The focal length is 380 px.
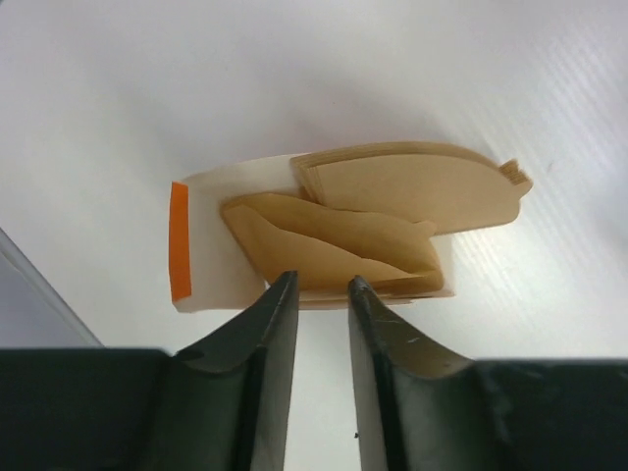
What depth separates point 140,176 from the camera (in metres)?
0.29

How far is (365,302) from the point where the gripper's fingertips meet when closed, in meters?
0.04

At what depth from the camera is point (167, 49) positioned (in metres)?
0.26

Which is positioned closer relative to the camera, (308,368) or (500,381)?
(500,381)

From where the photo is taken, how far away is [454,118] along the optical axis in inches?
9.49

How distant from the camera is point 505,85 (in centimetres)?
23.2

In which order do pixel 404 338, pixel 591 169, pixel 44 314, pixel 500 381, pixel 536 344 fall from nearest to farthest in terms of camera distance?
pixel 500 381, pixel 404 338, pixel 591 169, pixel 536 344, pixel 44 314

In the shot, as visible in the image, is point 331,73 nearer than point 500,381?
No

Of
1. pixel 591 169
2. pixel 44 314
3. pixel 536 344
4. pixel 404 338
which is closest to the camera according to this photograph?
pixel 404 338

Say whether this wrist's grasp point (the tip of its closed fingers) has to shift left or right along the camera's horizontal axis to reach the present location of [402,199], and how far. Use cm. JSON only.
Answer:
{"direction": "right", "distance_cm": 4.4}

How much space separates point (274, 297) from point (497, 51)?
209 mm

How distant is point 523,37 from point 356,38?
98 mm

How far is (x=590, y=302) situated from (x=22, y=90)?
43.5cm

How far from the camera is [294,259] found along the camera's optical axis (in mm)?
171

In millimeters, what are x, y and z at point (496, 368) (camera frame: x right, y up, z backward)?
(15, -11, -33)

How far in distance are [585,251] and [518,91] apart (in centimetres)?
11.3

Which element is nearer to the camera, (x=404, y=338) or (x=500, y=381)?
(x=500, y=381)

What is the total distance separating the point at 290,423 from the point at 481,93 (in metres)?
0.29

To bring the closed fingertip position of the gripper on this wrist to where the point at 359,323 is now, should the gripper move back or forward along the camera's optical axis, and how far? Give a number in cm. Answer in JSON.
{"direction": "back", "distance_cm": 4.7}

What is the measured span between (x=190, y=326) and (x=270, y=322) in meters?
0.24

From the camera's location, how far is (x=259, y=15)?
244mm

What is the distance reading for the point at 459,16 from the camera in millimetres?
226

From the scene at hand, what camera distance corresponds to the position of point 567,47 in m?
0.22

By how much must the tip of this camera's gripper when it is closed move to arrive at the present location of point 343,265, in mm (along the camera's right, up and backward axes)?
(10, 6, -22)

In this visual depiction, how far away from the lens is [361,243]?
7.47 inches

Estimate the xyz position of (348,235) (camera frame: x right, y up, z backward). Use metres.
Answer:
(0.015, 0.001, -0.189)

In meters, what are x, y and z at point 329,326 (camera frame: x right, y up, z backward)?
(0.008, -0.069, -0.293)
